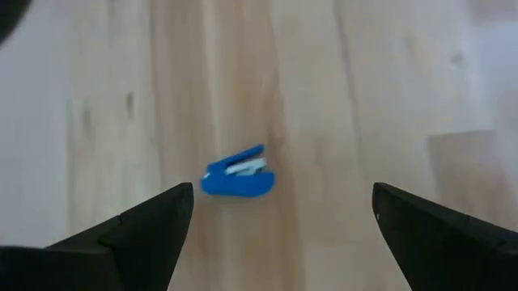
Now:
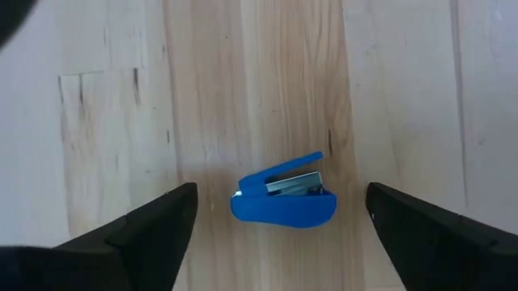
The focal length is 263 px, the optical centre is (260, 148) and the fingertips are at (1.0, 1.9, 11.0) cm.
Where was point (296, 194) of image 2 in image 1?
[248, 174]
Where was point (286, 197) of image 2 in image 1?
[240, 177]
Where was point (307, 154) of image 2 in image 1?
[255, 146]
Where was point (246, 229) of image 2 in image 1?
[212, 200]
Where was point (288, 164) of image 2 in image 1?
[242, 153]
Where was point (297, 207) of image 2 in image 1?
[248, 183]
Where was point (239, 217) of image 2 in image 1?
[208, 192]
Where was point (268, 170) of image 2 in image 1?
[228, 158]
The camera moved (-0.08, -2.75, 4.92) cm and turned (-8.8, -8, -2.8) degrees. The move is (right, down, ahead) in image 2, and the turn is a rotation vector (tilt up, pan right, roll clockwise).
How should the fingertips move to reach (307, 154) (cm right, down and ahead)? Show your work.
In image 1: (255, 146)
Lens distortion: small
Without the rotation = (255, 146) rotated by (8.8, 8, 2.8) degrees = (293, 106)
Disparity in y = 106 − 154 = -48 px
Pixels from centre = 106 − 148 = -42 px
Depth = (focal length × move down − pixels from centre × move ahead) ÷ disparity = (263 × (-2.75) − (-42) × 4.92) ÷ (-48) = (-723.25 − (-206.64)) ÷ (-48) = -516.61 ÷ (-48) = 10.8 cm
Right of the camera = (x − centre x) × depth ÷ focal length = (307 − 260) × 10.8 ÷ 263 = 1.9 cm
Down from the camera = (y − centre y) × depth ÷ focal length = (154 − 148) × 10.8 ÷ 263 = 0.2 cm
Offset = (right, down, depth) − fingertips = (1.9, 0.2, 10.8) − (1.0, 1.9, 11.0) = (0.9, -1.7, -0.2) cm
If I closed now, would that point be between the fingertips? maybe
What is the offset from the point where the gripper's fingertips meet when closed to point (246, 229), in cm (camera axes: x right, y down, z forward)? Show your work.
In image 1: (212, 200)
Lens distortion: small
Without the rotation = (212, 200) rotated by (8.8, 8, 2.8) degrees = (248, 157)
Disparity in y = 157 − 229 = -72 px
Pixels from centre = 157 − 148 = 9 px
Depth = (focal length × move down − pixels from centre × move ahead) ÷ disparity = (263 × (-2.75) − 9 × 4.92) ÷ (-72) = (-723.25 − 44.28) ÷ (-72) = -767.53 ÷ (-72) = 10.7 cm
Right of the camera = (x − centre x) × depth ÷ focal length = (246 − 260) × 10.7 ÷ 263 = -0.6 cm
Down from the camera = (y − centre y) × depth ÷ focal length = (229 − 148) × 10.7 ÷ 263 = 3.3 cm
Offset = (right, down, depth) − fingertips = (-0.6, 3.3, 10.7) − (1.0, 1.9, 11.0) = (-1.6, 1.4, -0.3) cm
If I closed now, would that point be between the fingertips? maybe
